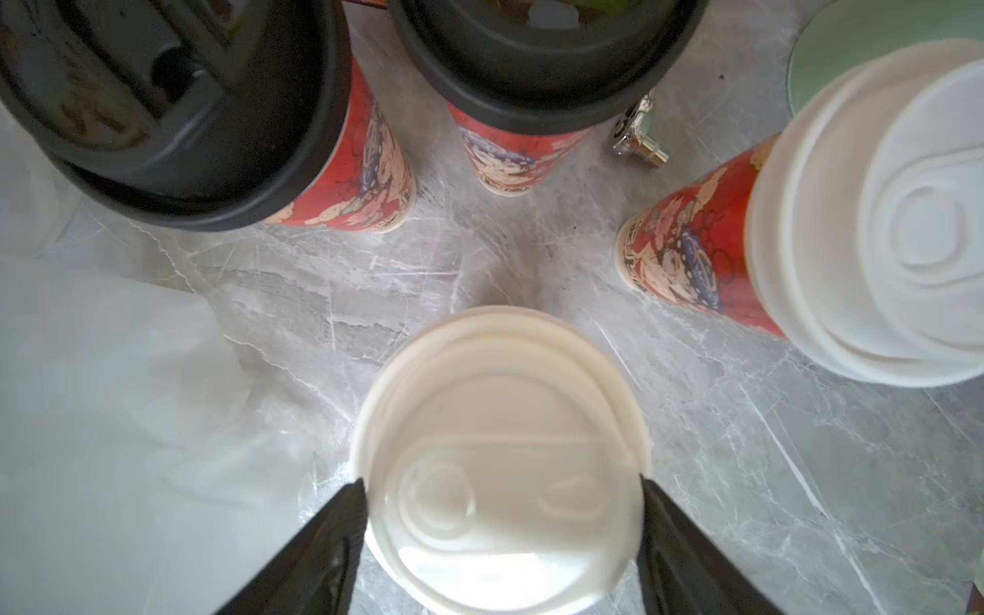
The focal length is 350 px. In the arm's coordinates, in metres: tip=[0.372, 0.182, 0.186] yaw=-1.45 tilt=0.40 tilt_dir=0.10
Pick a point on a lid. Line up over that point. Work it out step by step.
Lid: at (500, 480)
Where the gripper would land: (492, 503)
Gap right in the picture: about 0.002 m
Gap up in the picture: about 0.010 m
Picture right, in the arm's axes = (cos(yaw), sin(yaw)) = (cos(-1.45), sin(-1.45)) = (0.121, -0.993)
Picture up, in the arm's axes = (-sin(yaw), cos(yaw)) = (0.993, 0.121)
Move = gap right * picture right + gap up * picture up = 0.002 * (0.121, -0.993) + 0.010 * (0.993, 0.121) = (0.010, -0.001) m
Goal = tip + move = (0.372, 0.182) + (0.010, -0.001) = (0.382, 0.181) m
Distance to move = sqrt(0.010^2 + (-0.001)^2) = 0.010 m
Already lined up (within 0.02 m)? 0.010 < 0.02, so yes
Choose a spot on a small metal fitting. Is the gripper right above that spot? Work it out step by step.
Small metal fitting: at (636, 137)
Where the gripper would land: (492, 503)
Gap right in the picture: about 0.100 m
Gap up in the picture: about 0.151 m
Picture right, in the arm's axes = (cos(yaw), sin(yaw)) = (cos(-1.45), sin(-1.45)) = (0.121, -0.993)
Picture up, in the arm's axes = (-sin(yaw), cos(yaw)) = (0.993, 0.121)
Move = gap right * picture right + gap up * picture up = 0.100 * (0.121, -0.993) + 0.151 * (0.993, 0.121) = (0.162, -0.081) m
Goal = tip + move = (0.372, 0.182) + (0.162, -0.081) = (0.534, 0.101) m
Distance to move = sqrt(0.162^2 + (-0.081)^2) = 0.181 m
Lined up (within 0.02 m)? 0.181 >= 0.02, so no
